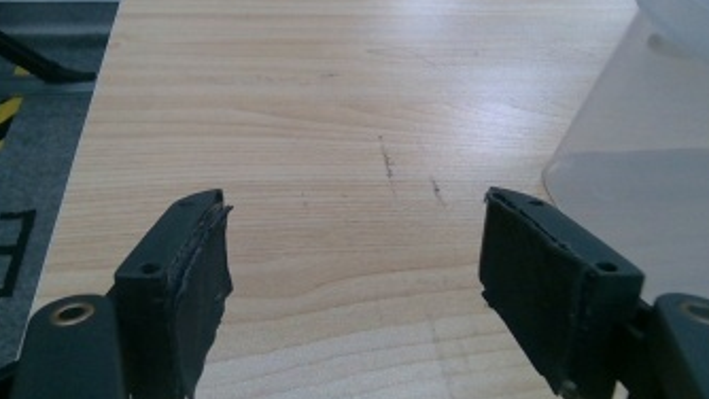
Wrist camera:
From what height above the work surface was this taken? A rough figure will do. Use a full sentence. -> The camera is 16cm above the work surface.
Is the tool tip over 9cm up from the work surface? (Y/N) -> N
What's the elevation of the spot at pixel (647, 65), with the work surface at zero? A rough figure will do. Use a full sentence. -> The spot at pixel (647, 65) is 7cm above the work surface.
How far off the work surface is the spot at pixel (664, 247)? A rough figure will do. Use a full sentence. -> Measured up from the work surface, the spot at pixel (664, 247) is at 3cm.
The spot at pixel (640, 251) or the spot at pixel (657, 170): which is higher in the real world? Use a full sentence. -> The one that's higher is the spot at pixel (657, 170).
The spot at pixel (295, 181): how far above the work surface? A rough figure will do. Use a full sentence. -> Relative to the work surface, the height of the spot at pixel (295, 181) is 0cm.
